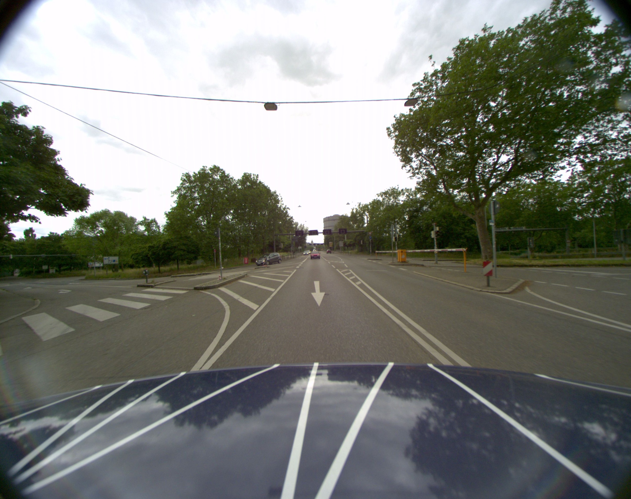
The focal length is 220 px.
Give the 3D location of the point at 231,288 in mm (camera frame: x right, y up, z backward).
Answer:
(-4160, -1776, -10799)

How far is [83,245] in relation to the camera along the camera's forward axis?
146ft

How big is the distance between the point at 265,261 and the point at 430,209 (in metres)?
29.4

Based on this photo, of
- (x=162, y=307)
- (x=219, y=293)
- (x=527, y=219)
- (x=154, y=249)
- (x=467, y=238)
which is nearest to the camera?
(x=162, y=307)

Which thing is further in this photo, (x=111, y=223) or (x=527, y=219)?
(x=111, y=223)

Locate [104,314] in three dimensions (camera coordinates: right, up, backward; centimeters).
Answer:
(-691, -203, -720)

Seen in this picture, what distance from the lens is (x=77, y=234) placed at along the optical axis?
151 feet

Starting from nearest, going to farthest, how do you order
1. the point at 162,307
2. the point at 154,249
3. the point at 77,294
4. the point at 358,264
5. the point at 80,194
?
1. the point at 162,307
2. the point at 77,294
3. the point at 80,194
4. the point at 358,264
5. the point at 154,249

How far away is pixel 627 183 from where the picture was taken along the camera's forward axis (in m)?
30.2

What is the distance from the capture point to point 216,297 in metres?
8.77

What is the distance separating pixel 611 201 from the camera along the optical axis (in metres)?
32.0

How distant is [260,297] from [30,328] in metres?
6.22

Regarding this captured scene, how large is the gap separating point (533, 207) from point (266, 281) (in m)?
57.8

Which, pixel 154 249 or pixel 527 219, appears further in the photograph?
pixel 527 219

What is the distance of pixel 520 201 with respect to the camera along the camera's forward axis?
4221cm

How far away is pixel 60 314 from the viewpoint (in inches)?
305

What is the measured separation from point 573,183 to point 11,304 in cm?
6263

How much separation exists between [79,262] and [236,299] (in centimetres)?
8454

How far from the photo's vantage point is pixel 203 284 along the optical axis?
12609 mm

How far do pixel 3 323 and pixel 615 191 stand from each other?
191ft

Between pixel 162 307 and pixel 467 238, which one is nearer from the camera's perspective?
pixel 162 307

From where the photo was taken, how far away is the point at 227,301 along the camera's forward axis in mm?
7793

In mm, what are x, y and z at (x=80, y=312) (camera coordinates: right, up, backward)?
(-8220, -2117, -7719)
